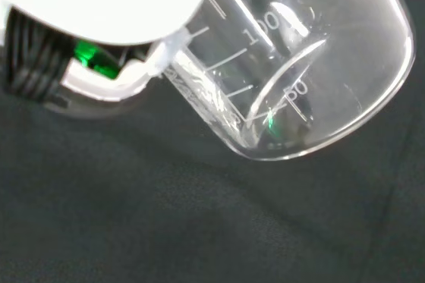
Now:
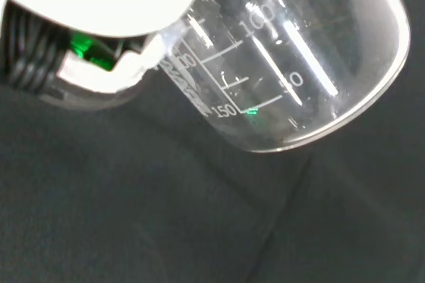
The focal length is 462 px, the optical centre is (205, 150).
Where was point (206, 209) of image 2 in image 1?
[270, 257]
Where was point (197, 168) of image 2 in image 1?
[252, 210]
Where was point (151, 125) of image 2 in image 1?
[192, 165]
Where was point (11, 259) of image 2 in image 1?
out of view
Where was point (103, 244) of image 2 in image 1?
out of view
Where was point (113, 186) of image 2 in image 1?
[157, 234]
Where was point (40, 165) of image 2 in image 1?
[75, 215]
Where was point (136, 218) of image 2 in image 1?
[188, 270]
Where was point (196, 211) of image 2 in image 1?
[259, 259]
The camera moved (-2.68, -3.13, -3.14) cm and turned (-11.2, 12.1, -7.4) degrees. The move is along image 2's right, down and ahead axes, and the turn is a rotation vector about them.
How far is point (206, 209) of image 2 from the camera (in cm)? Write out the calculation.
Match in image 1: (270, 257)
Lens distortion: small
With the camera's turn undone = (270, 257) rotated by (11.2, -12.1, 7.4) degrees = (163, 165)
Parallax in y = 165 - 209 = -44 px
Pixels from centre = 165 - 150 = 15 px
Depth = (focal length · move down - pixels from centre · move ahead) / parallax = (462 · (-3.13) - 15 · (-3.14)) / (-44) = (-1446.06 - (-47.1)) / (-44) = -1398.96 / (-44) = 31.8 cm
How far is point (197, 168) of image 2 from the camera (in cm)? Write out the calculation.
Match in image 1: (252, 210)
Lens distortion: small
With the camera's turn undone = (252, 210) rotated by (11.2, -12.1, 7.4) degrees = (152, 118)
Parallax in y = 118 - 168 = -50 px
Pixels from centre = 118 - 150 = -32 px
Depth = (focal length · move down - pixels from centre · move ahead) / parallax = (462 · (-3.13) - (-32) · (-3.14)) / (-50) = (-1446.06 - 100.48) / (-50) = -1546.54 / (-50) = 30.9 cm
